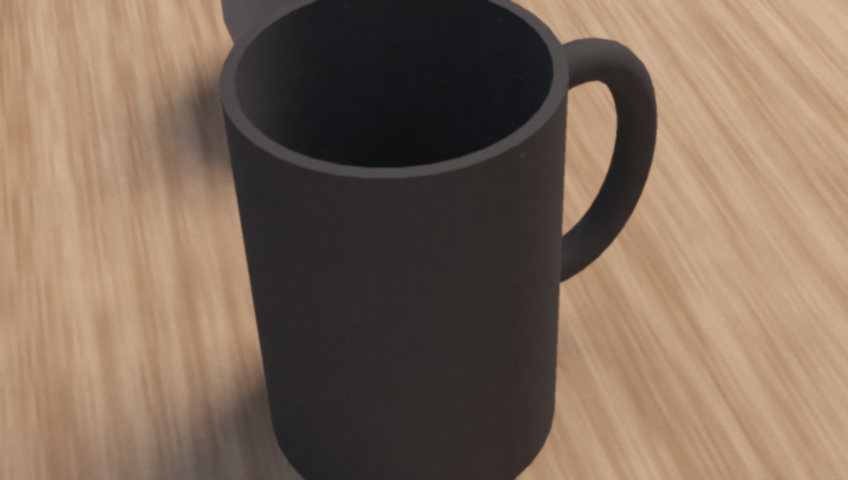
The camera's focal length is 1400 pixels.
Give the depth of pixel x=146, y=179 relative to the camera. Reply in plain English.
The depth of pixel x=146, y=179 is 420 mm.
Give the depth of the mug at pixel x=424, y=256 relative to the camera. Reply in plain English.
The depth of the mug at pixel x=424, y=256 is 271 mm.
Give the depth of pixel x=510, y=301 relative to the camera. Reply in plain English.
The depth of pixel x=510, y=301 is 290 mm.
